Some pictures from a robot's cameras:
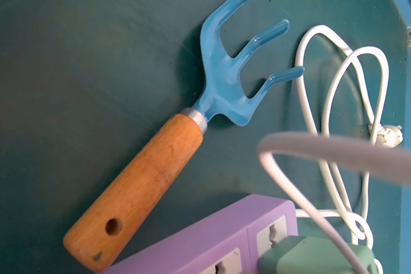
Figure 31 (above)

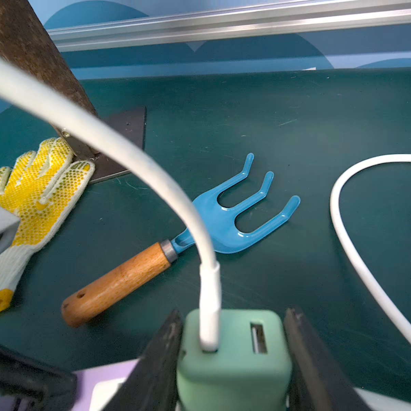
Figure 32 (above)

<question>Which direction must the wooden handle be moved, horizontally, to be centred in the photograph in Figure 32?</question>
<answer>right</answer>
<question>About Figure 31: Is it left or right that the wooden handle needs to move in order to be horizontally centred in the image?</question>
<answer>right</answer>
